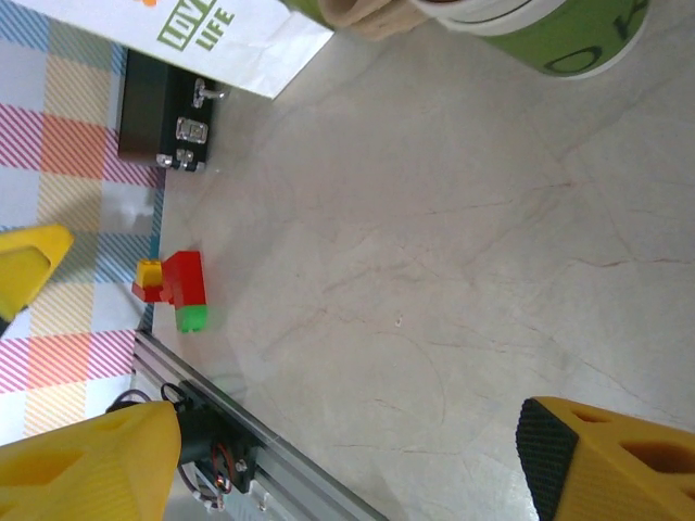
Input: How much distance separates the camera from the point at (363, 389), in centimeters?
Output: Maybe 37.4 cm.
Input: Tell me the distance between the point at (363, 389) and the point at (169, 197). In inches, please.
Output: Best guess: 19.0 in.
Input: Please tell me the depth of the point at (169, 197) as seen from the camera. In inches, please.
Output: Looks like 27.0 in.
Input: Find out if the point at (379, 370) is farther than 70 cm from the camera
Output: no
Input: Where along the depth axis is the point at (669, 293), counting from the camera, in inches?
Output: It's 8.7 in away.
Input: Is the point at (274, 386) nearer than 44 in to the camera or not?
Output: yes
